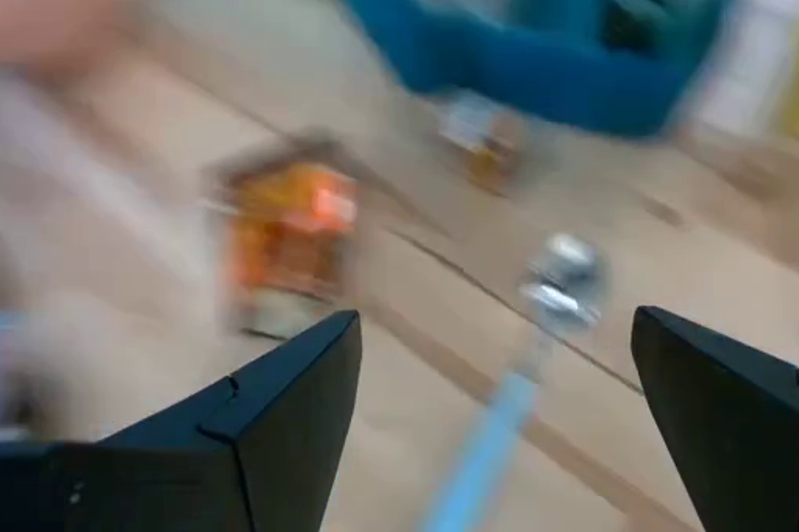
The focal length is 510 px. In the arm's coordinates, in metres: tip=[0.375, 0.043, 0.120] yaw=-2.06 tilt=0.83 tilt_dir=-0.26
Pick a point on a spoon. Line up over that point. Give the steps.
Spoon: pixel (525, 364)
Where the gripper would land: (556, 413)
Error right in the picture ≈ -0.013 m
Error up in the picture ≈ 0.022 m
Picture right, in the arm's axes = (cos(yaw), sin(yaw)) = (cos(-2.06), sin(-2.06)) = (-0.470, -0.883)
Picture up, in the arm's axes = (-sin(yaw), cos(yaw)) = (0.883, -0.470)
Move = error right × picture right + error up × picture up = -0.013 × (-0.470, -0.883) + 0.022 × (0.883, -0.470) = (0.026, 0.001) m
New position = tip + move = (0.375, 0.043) + (0.026, 0.001) = (0.401, 0.044) m
Distance to move = √(0.026² + 0.001²) = 0.026 m
Already lined up (within 0.02 m)? 0.026 ≥ 0.02, so no
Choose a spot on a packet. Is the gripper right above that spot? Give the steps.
Packet: pixel (284, 237)
Where the gripper would land: (556, 413)
Error right in the picture ≈ -0.126 m
Error up in the picture ≈ 0.084 m
Picture right, in the arm's axes = (cos(yaw), sin(yaw)) = (cos(-2.06), sin(-2.06)) = (-0.470, -0.883)
Picture up, in the arm's axes = (-sin(yaw), cos(yaw)) = (0.883, -0.470)
Move = error right × picture right + error up × picture up = -0.126 × (-0.470, -0.883) + 0.084 × (0.883, -0.470) = (0.133, 0.072) m
New position = tip + move = (0.375, 0.043) + (0.133, 0.072) = (0.508, 0.115) m
Distance to move = √(0.133² + 0.072²) = 0.151 m
Lined up (within 0.02 m)? 0.151 ≥ 0.02, so no
